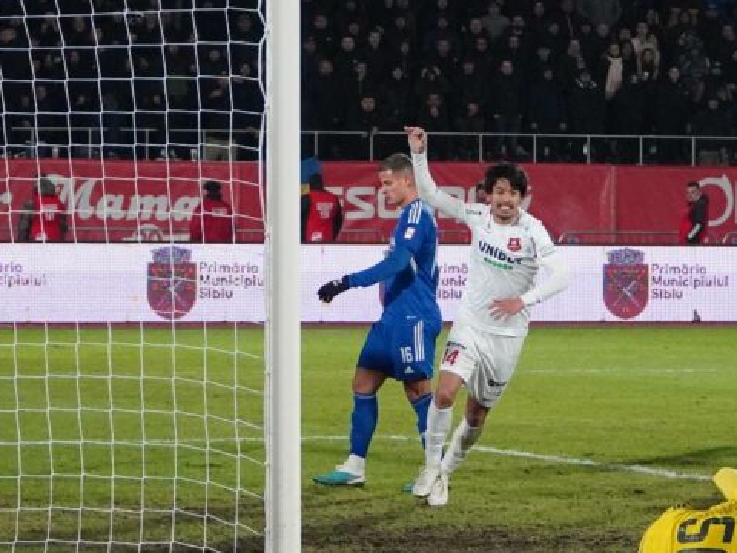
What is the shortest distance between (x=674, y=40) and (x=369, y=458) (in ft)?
65.6

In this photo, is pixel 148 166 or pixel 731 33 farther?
pixel 731 33

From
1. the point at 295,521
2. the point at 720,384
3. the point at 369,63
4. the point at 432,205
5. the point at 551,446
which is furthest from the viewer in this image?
the point at 369,63

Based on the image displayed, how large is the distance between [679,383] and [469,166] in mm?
10411

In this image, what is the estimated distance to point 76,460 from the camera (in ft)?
46.9

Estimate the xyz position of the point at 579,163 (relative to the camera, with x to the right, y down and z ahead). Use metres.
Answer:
(3.25, -1.73, 31.16)

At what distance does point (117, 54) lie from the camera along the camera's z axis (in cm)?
2948

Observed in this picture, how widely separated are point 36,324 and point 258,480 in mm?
13315

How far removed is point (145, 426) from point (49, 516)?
505 centimetres

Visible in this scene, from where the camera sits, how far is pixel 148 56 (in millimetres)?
28229

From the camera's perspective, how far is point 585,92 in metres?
31.3

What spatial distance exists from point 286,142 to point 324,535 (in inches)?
135

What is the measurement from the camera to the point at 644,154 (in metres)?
31.8

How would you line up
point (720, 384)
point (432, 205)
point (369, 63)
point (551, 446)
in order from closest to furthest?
1. point (432, 205)
2. point (551, 446)
3. point (720, 384)
4. point (369, 63)

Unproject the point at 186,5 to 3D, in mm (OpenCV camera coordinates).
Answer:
(-2806, -4178, 31497)

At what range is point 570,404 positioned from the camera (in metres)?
18.3

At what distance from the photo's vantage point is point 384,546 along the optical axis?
34.1 feet

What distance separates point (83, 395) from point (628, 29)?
16.9m

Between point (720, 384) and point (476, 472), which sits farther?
point (720, 384)

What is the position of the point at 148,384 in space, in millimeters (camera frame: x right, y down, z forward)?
(-2147, 1056, 19722)

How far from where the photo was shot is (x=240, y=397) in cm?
1770

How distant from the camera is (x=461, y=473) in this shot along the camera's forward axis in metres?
13.6

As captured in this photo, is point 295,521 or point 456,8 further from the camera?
point 456,8
